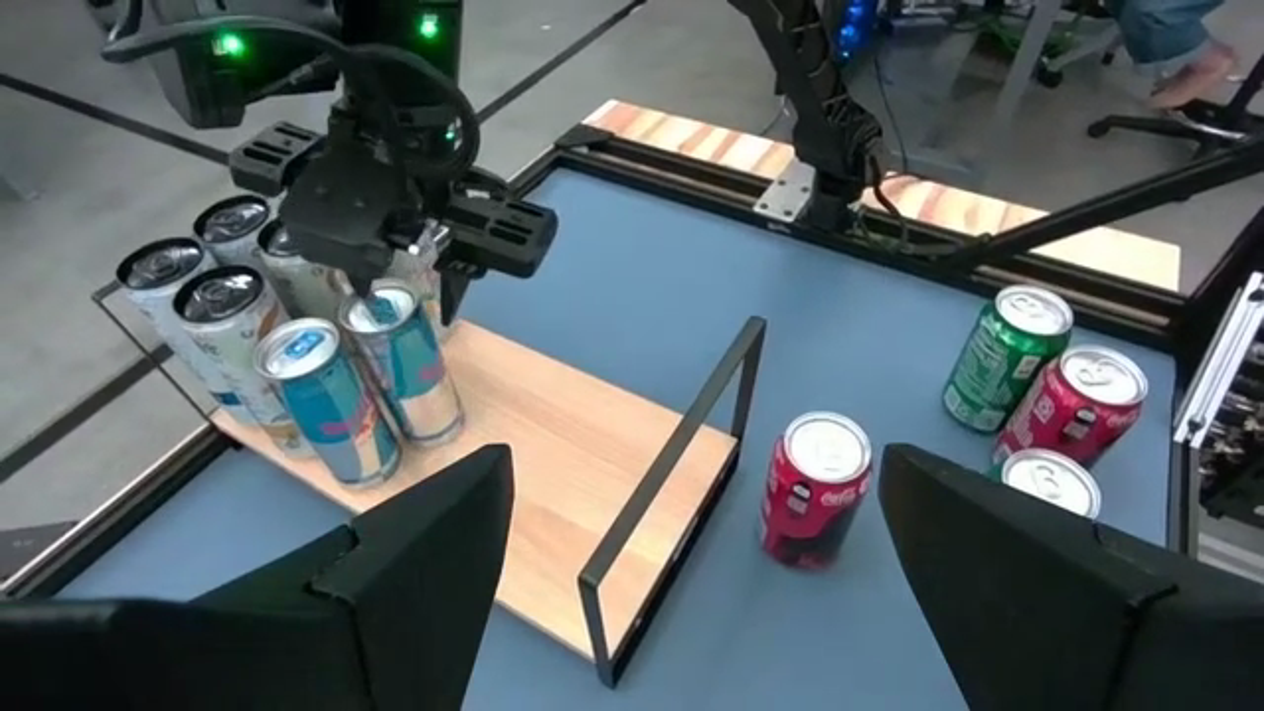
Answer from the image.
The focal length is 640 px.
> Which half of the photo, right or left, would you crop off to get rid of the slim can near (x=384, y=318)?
left
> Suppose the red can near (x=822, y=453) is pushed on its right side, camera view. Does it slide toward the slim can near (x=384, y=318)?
yes
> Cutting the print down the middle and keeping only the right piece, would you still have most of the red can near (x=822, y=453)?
yes
